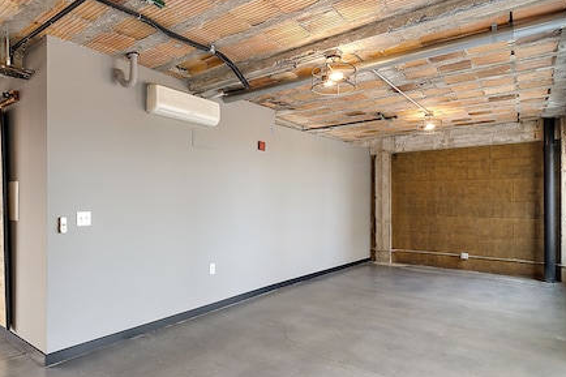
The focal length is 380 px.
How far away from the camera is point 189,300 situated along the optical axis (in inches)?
166

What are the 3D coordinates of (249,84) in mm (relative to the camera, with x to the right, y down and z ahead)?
(-370, -1119, 4089)

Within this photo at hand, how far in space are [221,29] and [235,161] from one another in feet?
6.64

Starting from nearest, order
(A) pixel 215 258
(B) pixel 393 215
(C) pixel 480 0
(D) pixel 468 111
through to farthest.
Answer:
(C) pixel 480 0 → (A) pixel 215 258 → (D) pixel 468 111 → (B) pixel 393 215

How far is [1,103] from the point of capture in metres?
3.29

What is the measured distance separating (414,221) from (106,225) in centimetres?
648

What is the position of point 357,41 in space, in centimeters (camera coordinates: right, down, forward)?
(61, -122, 322)

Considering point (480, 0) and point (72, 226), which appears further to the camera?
point (72, 226)

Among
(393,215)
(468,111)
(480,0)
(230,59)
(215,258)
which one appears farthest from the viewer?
(393,215)

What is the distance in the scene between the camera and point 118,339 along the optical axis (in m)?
3.46

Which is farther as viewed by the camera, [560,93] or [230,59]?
[560,93]

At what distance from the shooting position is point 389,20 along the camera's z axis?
303 cm

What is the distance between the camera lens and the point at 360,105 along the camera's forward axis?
5494mm

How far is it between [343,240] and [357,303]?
2558mm

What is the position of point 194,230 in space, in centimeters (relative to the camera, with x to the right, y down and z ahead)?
(-103, 49, 429)

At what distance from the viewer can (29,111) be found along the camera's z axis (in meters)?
3.19

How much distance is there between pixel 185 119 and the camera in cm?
404

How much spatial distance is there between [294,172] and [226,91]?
1.99 meters

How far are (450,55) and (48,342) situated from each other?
442cm

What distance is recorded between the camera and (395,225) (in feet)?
27.4

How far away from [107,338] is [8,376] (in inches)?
31.6

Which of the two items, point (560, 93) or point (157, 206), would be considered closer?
point (157, 206)

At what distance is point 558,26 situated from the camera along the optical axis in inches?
116
